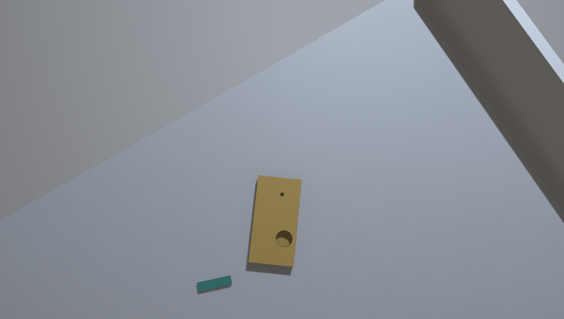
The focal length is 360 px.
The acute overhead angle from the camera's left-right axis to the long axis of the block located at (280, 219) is 84 degrees.
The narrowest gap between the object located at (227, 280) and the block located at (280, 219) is 4.3 centimetres.
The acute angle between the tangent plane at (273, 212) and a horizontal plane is 0 degrees.
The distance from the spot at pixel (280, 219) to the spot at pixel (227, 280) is 14.6 centimetres.
